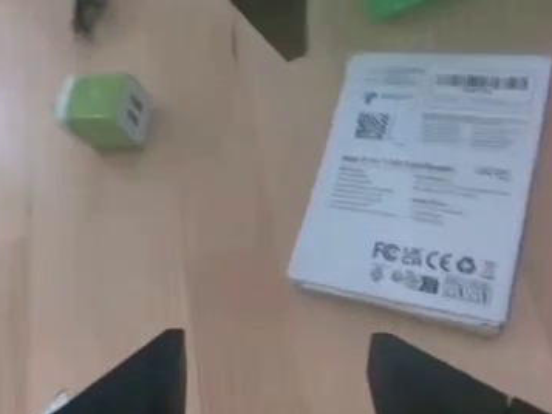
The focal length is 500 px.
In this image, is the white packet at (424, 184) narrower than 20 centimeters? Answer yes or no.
Yes.
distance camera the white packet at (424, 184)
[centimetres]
It's roughly 19.9 centimeters from the lens.
